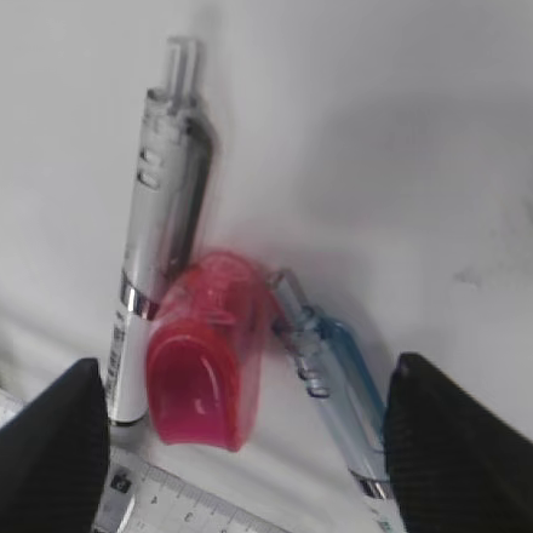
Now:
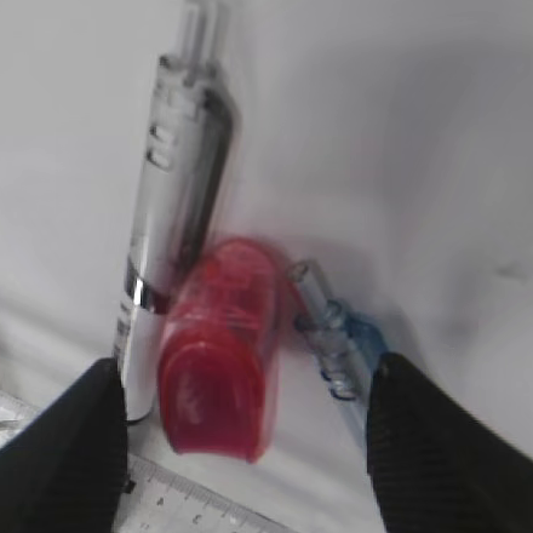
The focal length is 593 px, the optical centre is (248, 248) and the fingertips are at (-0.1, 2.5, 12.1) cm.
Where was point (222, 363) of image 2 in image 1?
[202, 355]
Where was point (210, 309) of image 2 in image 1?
[191, 307]
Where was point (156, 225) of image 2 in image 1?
[147, 239]
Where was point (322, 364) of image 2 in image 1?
[298, 363]
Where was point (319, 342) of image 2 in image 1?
[294, 342]
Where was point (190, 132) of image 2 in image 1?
[175, 155]
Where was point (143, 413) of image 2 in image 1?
[138, 415]
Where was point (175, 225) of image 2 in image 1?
[163, 238]
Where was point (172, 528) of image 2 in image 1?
[165, 527]
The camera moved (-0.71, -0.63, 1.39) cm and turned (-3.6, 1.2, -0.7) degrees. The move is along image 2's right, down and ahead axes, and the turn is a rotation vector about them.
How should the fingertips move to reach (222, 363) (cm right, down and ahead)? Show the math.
Match in image 1: (202, 355)
Lens distortion: small
Without the rotation = (202, 355) rotated by (3.6, -1.2, 0.7) degrees = (189, 316)
Disparity in y = 316 - 363 = -47 px
Pixels from centre = 316 - 248 = 68 px
Depth = (focal length * move down - pixels from centre * move ahead) / disparity = (593 * (-0.63) - 68 * 1.39) / (-47) = (-373.59 - 94.52) / (-47) = -468.11 / (-47) = 10.0 cm
Right of the camera = (x - centre x) * depth / focal length = (222 - 248) * 10.0 / 593 = -0.4 cm
Down from the camera = (y - centre y) * depth / focal length = (363 - 248) * 10.0 / 593 = 1.9 cm
From the fingertips = (right, down, depth) - fingertips = (-0.4, 1.9, 10.0) - (-0.1, 2.5, 12.1) = (-0.3, -0.6, -2.1) cm
Is that point where the fingertips would close? maybe
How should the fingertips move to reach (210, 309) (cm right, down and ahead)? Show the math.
Match in image 1: (191, 307)
Lens distortion: small
Without the rotation = (191, 307) rotated by (3.6, -1.2, 0.7) degrees = (178, 269)
Disparity in y = 269 - 309 = -40 px
Pixels from centre = 269 - 248 = 21 px
Depth = (focal length * move down - pixels from centre * move ahead) / disparity = (593 * (-0.63) - 21 * 1.39) / (-40) = (-373.59 - 29.19) / (-40) = -402.78 / (-40) = 10.1 cm
Right of the camera = (x - centre x) * depth / focal length = (210 - 248) * 10.1 / 593 = -0.6 cm
Down from the camera = (y - centre y) * depth / focal length = (309 - 248) * 10.1 / 593 = 1.0 cm
From the fingertips = (right, down, depth) - fingertips = (-0.6, 1.0, 10.1) - (-0.1, 2.5, 12.1) = (-0.5, -1.5, -2.0) cm
Is that point where the fingertips would close? no
